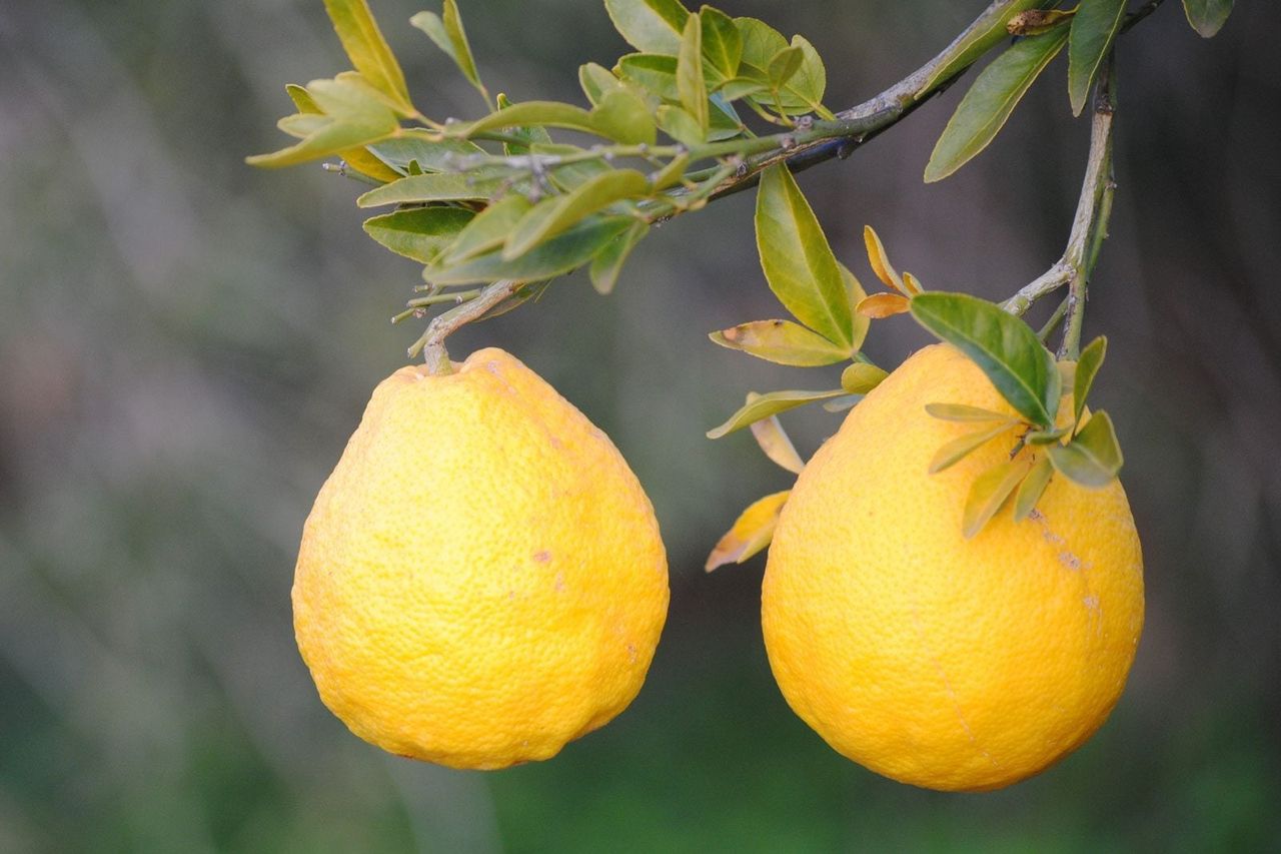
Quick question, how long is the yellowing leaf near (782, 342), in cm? 3.1 centimeters
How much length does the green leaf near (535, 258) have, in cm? 4.0 centimeters
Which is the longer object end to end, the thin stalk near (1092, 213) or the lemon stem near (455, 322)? the thin stalk
